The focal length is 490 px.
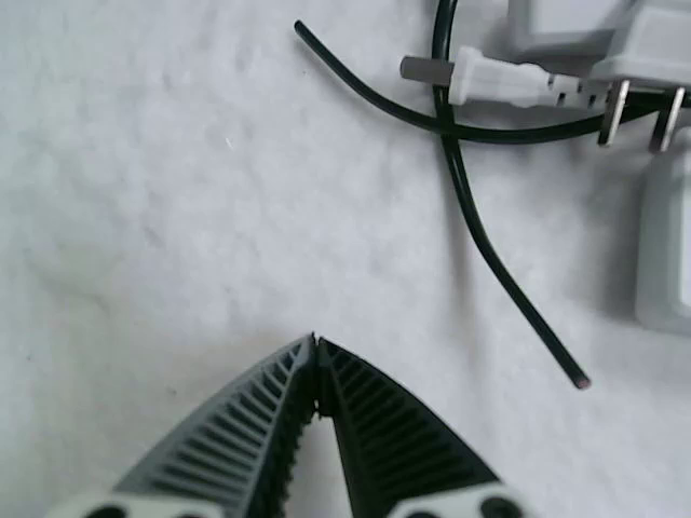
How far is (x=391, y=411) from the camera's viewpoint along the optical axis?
0.325 feet

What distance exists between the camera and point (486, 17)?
15.1 cm

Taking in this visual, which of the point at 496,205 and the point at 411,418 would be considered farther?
the point at 496,205

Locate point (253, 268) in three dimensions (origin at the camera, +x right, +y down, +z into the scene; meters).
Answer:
(-0.029, 0.003, 0.150)

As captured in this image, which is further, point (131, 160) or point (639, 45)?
point (131, 160)

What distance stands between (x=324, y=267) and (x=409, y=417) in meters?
0.060

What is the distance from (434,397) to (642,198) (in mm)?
80

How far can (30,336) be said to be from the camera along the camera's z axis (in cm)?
15.7

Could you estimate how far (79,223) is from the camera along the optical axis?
6.35 inches

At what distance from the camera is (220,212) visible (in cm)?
15.4

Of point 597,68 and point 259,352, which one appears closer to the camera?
point 597,68

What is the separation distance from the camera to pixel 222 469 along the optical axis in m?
0.084

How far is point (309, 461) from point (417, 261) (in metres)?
0.064

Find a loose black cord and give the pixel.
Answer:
(512, 289)

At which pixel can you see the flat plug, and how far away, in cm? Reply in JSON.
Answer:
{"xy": [507, 81], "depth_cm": 12.5}

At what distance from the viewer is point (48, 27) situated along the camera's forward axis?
0.580ft

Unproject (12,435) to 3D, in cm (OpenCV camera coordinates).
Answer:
(-10.5, 5.5, 15.2)

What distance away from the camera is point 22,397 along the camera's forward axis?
0.154m

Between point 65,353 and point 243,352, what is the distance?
0.058 m
